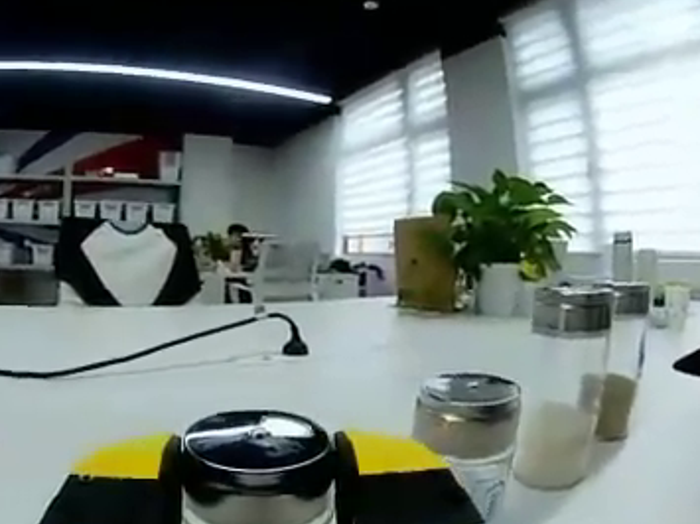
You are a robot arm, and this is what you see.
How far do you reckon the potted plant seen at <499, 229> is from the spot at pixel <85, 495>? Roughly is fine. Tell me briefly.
approx 1.0 metres
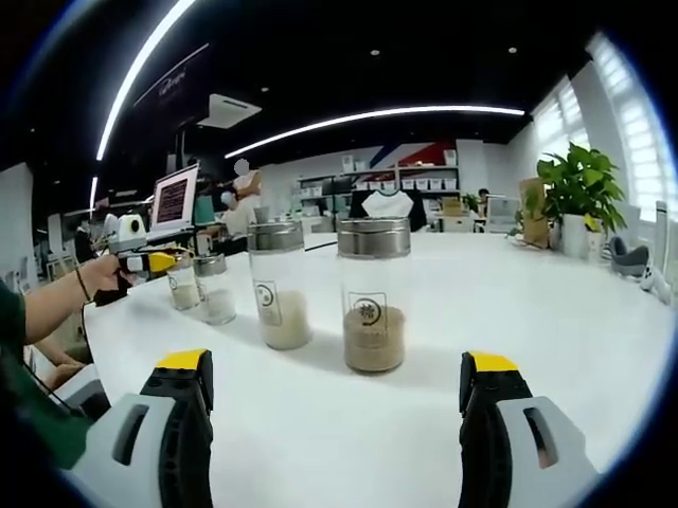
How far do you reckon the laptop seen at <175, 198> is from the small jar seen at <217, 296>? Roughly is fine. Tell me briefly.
approx 0.7 metres
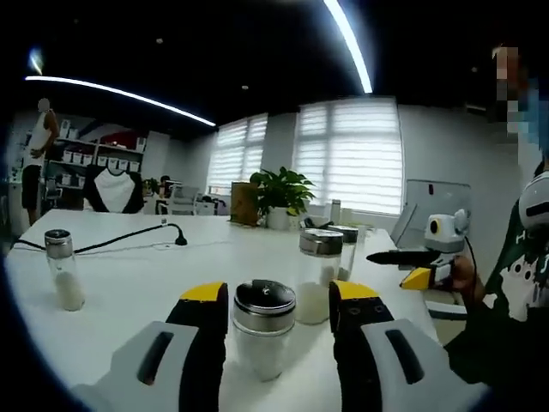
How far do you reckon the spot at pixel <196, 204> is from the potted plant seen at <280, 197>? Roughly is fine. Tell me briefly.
approx 2.1 metres
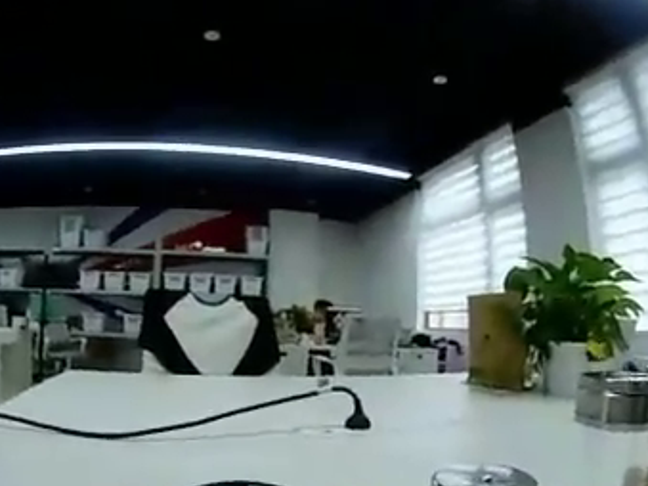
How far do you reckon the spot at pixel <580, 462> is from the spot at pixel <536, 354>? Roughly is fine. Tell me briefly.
approx 0.6 metres
